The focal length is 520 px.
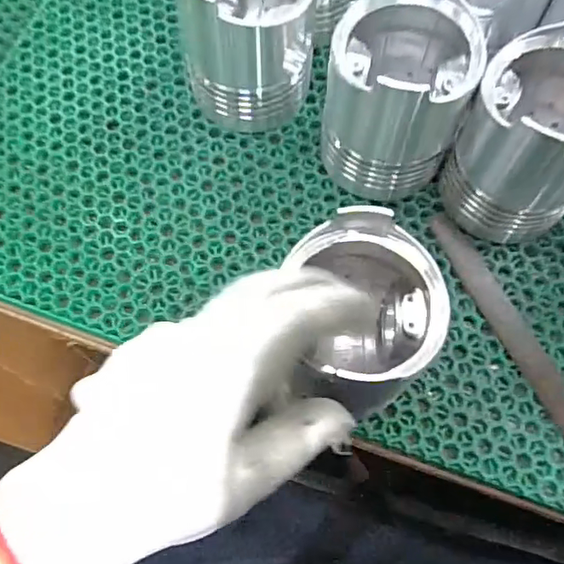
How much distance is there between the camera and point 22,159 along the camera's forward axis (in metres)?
0.385

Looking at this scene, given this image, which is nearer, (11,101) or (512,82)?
(512,82)

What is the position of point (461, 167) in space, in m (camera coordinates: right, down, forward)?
(0.109, -0.066, 0.342)

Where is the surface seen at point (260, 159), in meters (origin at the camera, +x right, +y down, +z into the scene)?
(-0.016, -0.081, 0.388)

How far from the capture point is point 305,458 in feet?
0.660

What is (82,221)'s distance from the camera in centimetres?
36.4

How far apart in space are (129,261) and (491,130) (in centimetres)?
23.0

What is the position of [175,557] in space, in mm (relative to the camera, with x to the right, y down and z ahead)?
(-95, 243, 423)

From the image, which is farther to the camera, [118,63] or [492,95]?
[118,63]

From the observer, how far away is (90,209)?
1.210 ft

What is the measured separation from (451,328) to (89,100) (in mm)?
304

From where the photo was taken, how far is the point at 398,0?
31.8 cm

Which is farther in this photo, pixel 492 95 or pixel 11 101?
pixel 11 101

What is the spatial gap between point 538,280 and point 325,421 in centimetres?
21.4

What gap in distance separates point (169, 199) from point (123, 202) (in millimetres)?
31

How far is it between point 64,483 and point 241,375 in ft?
0.262

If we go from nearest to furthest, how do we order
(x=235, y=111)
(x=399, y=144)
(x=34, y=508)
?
(x=34, y=508)
(x=399, y=144)
(x=235, y=111)

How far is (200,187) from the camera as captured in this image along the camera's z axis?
37.7 cm

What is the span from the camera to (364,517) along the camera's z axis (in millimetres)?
438

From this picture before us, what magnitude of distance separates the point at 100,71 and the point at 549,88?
30.6 cm

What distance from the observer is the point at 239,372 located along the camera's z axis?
186mm

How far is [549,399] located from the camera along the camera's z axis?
1.033ft

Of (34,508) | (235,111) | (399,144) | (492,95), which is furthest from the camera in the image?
(235,111)
